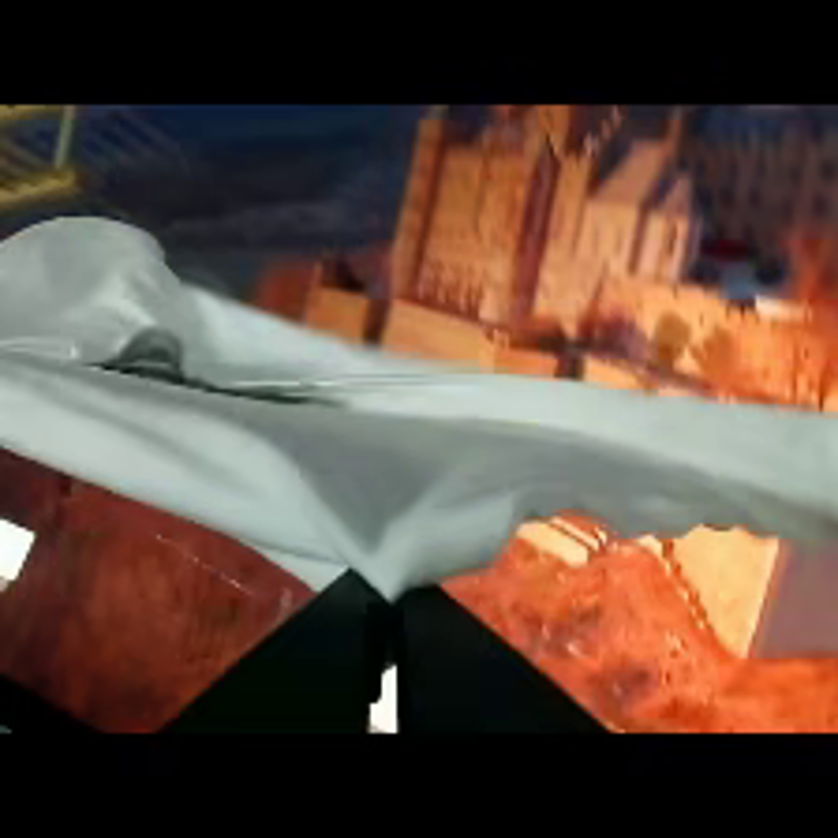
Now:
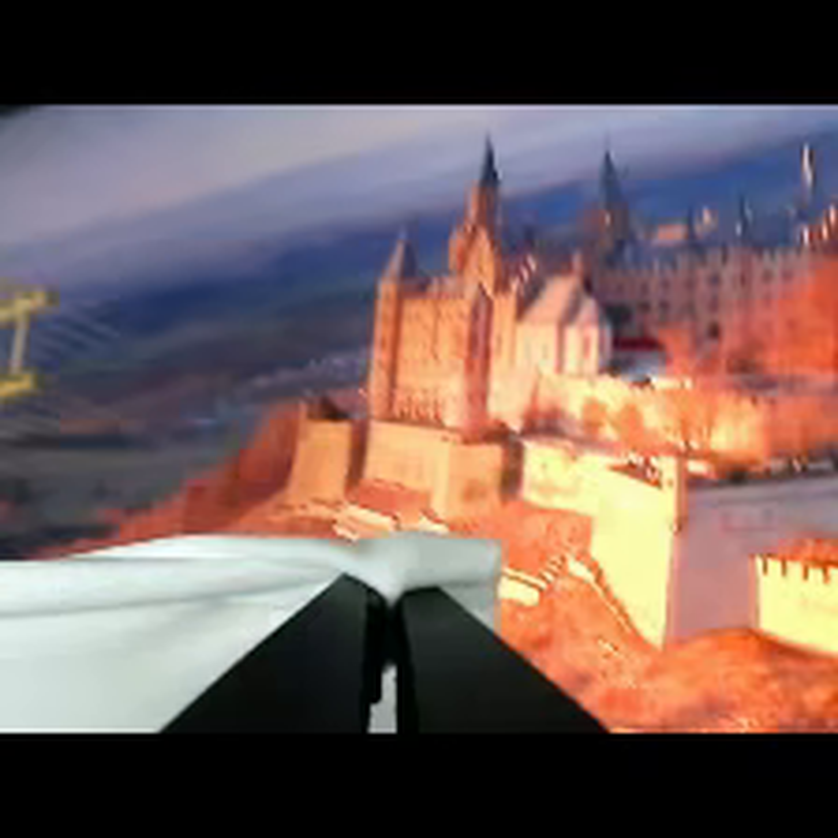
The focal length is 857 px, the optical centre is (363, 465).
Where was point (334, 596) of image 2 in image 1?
on the gripper
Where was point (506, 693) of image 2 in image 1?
on the gripper
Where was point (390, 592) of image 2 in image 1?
moved
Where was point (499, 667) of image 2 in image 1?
on the gripper
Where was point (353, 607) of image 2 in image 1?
on the gripper
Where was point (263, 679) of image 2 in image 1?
on the gripper
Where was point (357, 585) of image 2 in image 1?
on the gripper
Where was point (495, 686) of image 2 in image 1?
on the gripper
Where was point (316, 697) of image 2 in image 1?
on the gripper
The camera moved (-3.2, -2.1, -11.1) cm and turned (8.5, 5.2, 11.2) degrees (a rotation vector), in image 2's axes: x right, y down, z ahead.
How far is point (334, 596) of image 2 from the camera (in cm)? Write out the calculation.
In image 1: it moves with the camera, so can't triangulate
Estimated depth ≈ 14.3 cm
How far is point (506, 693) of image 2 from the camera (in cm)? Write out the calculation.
In image 1: it moves with the camera, so can't triangulate
Estimated depth ≈ 10.8 cm
